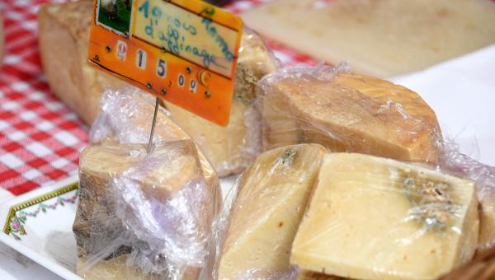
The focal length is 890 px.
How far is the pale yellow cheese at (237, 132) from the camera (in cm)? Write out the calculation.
Opposite edges: (190, 137), (277, 59)
Actual size ≈ 10.1 cm
Size in the image = √((277 - 190)² + (137 - 59)²) = 117 px
Distance = focal length · actual size / size in the image = 890 · 10.1 / 117 = 76.8 cm
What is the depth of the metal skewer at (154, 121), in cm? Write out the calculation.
Opposite edges: (157, 97), (148, 152)
Actual size ≈ 3.9 cm
Size in the image = √((157 - 148)² + (152 - 97)²) = 56 px
Distance = focal length · actual size / size in the image = 890 · 3.9 / 56 = 62.0 cm
